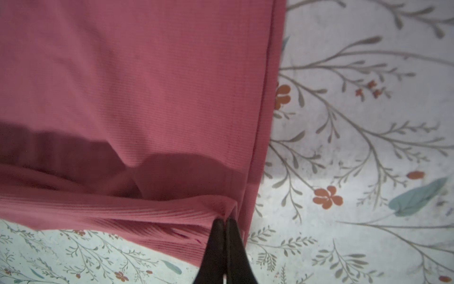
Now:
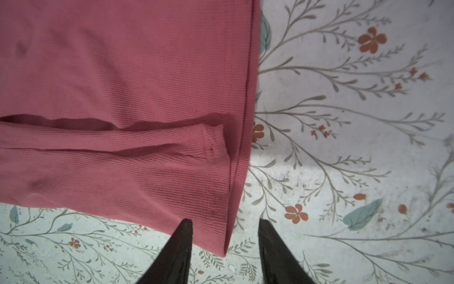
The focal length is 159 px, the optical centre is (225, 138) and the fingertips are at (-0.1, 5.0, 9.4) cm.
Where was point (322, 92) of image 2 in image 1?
[376, 32]
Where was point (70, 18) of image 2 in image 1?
out of view
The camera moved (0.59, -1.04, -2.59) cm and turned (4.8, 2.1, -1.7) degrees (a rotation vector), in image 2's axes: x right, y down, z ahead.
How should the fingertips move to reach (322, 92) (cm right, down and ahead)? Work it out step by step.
Match in image 1: (376, 32)
Lens distortion: small
Corrected for the turn = (376, 32) rotated by (-4.8, -2.1, 1.7) degrees = (361, 57)
Parallax in x = 361 - 322 = 39 px
Pixels from centre = 361 - 225 = 136 px
Depth = (focal length * move right - pixels from centre * move ahead) / parallax = (159 * 0.59 - 136 * (-2.59)) / 39 = (93.81 - (-352.24)) / 39 = 446.05 / 39 = 11.4 cm
Right of the camera: about 6.9 cm
Down from the camera: about -3.1 cm
From the fingertips = (right, down, depth) - fingertips = (6.9, -3.1, 11.4) - (-0.1, 5.0, 9.4) = (7.0, -8.1, 2.0) cm
Between the fingers? no
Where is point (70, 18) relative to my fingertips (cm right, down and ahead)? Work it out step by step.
Match in image 1: out of view, so can't triangulate
Depth by eye: about 11.6 cm
Right of the camera: about -11.4 cm
Down from the camera: about -8.2 cm
From the fingertips = (right, down, depth) - fingertips = (-11.4, -8.2, 11.6) - (-0.1, 5.0, 9.4) = (-11.3, -13.2, 2.2) cm
Between the fingers? no
